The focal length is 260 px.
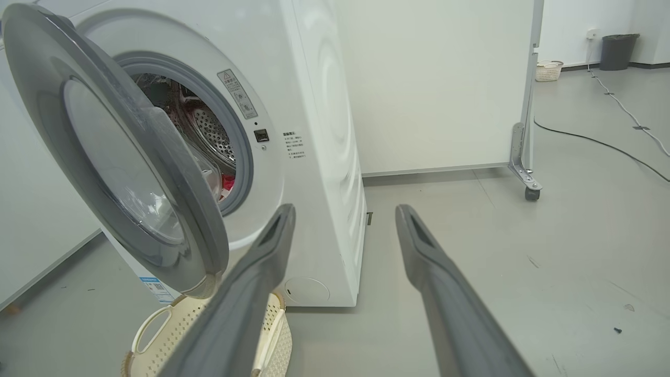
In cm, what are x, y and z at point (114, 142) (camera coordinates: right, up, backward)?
(-43.2, 12.6, -50.5)

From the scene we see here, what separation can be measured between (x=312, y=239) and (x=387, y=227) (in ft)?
1.54

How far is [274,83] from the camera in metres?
0.38

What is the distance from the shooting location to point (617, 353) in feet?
1.52

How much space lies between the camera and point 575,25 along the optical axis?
215.3 cm

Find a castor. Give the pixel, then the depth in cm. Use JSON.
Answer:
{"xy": [531, 193], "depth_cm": 89.7}

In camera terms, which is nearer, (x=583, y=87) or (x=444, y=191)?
(x=444, y=191)

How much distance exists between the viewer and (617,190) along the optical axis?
86.7 cm

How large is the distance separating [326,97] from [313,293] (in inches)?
17.46

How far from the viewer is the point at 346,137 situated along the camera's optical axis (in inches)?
28.48

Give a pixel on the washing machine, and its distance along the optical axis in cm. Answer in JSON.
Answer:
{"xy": [319, 156], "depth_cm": 43.3}

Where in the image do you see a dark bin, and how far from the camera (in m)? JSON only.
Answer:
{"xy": [617, 51], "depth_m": 2.058}

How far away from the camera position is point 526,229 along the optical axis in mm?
800

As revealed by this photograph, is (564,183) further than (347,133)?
Yes

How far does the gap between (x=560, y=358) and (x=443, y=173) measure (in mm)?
856

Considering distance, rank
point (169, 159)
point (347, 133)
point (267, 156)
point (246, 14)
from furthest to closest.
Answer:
point (347, 133), point (267, 156), point (246, 14), point (169, 159)

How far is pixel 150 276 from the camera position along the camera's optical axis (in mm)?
686

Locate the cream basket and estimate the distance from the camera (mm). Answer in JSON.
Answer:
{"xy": [151, 324], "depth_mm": 549}

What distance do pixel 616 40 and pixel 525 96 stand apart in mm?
2299

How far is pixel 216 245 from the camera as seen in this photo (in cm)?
31.7

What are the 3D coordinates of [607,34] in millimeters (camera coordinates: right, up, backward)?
(2415, 1505, -2130)
